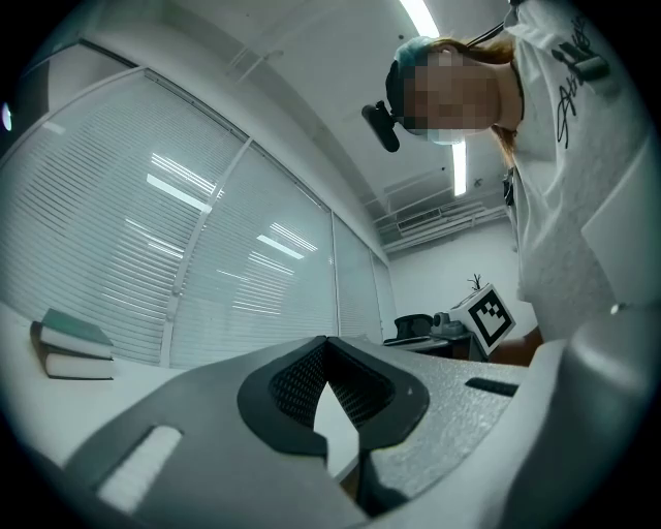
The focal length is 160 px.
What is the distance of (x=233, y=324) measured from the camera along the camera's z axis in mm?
611

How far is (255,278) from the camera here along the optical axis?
78.2 centimetres

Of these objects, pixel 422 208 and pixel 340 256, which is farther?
pixel 422 208

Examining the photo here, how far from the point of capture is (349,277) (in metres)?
1.667

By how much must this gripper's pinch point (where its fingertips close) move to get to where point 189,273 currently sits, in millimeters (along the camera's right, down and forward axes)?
(-580, 4, 405)

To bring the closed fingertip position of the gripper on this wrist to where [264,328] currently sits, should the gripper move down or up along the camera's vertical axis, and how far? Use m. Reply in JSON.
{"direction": "down", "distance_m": 0.298}

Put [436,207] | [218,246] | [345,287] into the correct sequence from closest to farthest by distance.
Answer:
[218,246], [345,287], [436,207]

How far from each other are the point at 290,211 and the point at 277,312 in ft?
2.544

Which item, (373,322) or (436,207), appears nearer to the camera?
(373,322)

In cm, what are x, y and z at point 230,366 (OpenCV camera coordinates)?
(-5.0, 5.4, 6.2)

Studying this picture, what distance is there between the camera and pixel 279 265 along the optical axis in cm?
94.5

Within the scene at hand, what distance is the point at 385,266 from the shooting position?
3341 mm

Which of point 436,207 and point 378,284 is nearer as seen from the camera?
point 378,284

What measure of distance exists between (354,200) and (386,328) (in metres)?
2.240

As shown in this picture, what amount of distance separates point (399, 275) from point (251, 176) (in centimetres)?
341.3

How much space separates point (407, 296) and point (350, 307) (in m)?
2.231

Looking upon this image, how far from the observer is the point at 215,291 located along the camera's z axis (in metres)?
0.589

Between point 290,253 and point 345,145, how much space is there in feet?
6.501

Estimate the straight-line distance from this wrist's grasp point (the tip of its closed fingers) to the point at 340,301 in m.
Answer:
1.298

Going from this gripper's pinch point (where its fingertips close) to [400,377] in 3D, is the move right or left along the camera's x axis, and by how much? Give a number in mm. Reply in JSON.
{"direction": "right", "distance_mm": 24}

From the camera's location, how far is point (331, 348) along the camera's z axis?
96mm

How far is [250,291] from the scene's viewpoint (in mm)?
734

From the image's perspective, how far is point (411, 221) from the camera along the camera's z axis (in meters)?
3.028

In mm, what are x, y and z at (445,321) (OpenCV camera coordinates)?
(172, 93, 192)

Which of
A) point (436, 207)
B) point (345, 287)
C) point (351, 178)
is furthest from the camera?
point (436, 207)

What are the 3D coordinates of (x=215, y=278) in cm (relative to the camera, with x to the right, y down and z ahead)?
(-50.8, 8.5, 60.7)

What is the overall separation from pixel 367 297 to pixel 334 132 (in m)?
2.289
